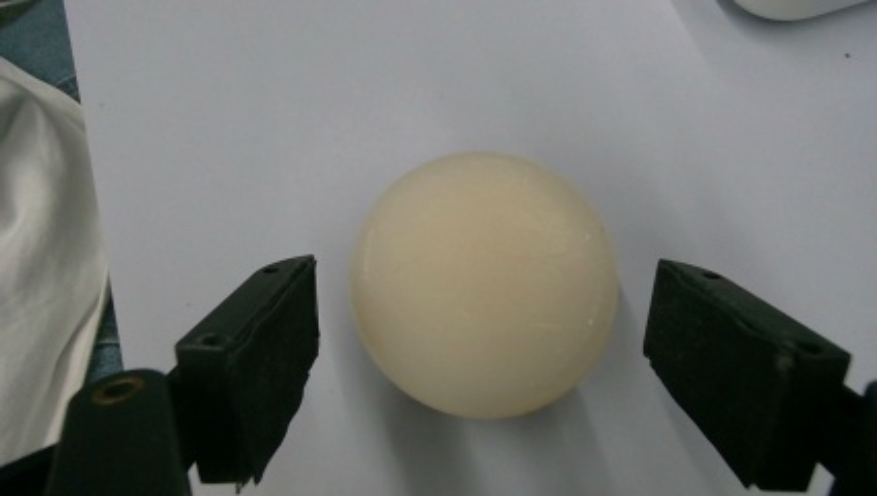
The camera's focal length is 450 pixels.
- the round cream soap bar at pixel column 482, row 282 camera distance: 10.4 cm
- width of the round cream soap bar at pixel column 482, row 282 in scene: 6.3 cm
